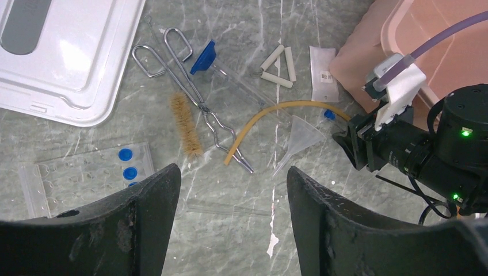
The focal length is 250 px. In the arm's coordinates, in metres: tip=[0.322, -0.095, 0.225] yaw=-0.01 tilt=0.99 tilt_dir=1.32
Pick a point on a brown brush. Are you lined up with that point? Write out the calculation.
Brown brush: pixel (186, 123)
Spot straight below the gripper: (185, 159)
Error right in the picture: about -0.003 m
Error up in the picture: about 0.049 m
Picture right, in the arm's axes = (cos(yaw), sin(yaw)) = (cos(-0.01), sin(-0.01)) = (1.000, -0.010)
Picture up, in the arm's axes = (-sin(yaw), cos(yaw)) = (0.010, 1.000)
Move = error right * picture right + error up * picture up = -0.003 * (1.000, -0.010) + 0.049 * (0.010, 1.000) = (-0.003, 0.049) m
Goal = tip + move = (0.322, -0.095) + (-0.003, 0.049) = (0.319, -0.046) m
Distance to move = sqrt((-0.003)^2 + 0.049^2) = 0.049 m
Lined up (within 0.02 m)? 0.049 >= 0.02, so no
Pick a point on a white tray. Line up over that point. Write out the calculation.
White tray: pixel (63, 52)
Spot straight below the gripper: (185, 159)
Error right in the picture: about -0.149 m
Error up in the picture: about 0.128 m
Picture right, in the arm's axes = (cos(yaw), sin(yaw)) = (cos(-0.01), sin(-0.01)) = (1.000, -0.010)
Picture up, in the arm's axes = (-sin(yaw), cos(yaw)) = (0.010, 1.000)
Move = error right * picture right + error up * picture up = -0.149 * (1.000, -0.010) + 0.128 * (0.010, 1.000) = (-0.148, 0.129) m
Goal = tip + move = (0.322, -0.095) + (-0.148, 0.129) = (0.174, 0.034) m
Distance to move = sqrt((-0.148)^2 + 0.129^2) = 0.196 m
Lined up before moving (within 0.02 m)? 0.196 >= 0.02, so no
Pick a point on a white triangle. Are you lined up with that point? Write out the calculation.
White triangle: pixel (278, 68)
Spot straight below the gripper: (185, 159)
Error right in the picture: about 0.144 m
Error up in the picture: about 0.149 m
Picture right, in the arm's axes = (cos(yaw), sin(yaw)) = (cos(-0.01), sin(-0.01)) = (1.000, -0.010)
Picture up, in the arm's axes = (-sin(yaw), cos(yaw)) = (0.010, 1.000)
Move = error right * picture right + error up * picture up = 0.144 * (1.000, -0.010) + 0.149 * (0.010, 1.000) = (0.145, 0.148) m
Goal = tip + move = (0.322, -0.095) + (0.145, 0.148) = (0.467, 0.053) m
Distance to move = sqrt(0.145^2 + 0.148^2) = 0.207 m
Lined up (within 0.02 m)? 0.207 >= 0.02, so no
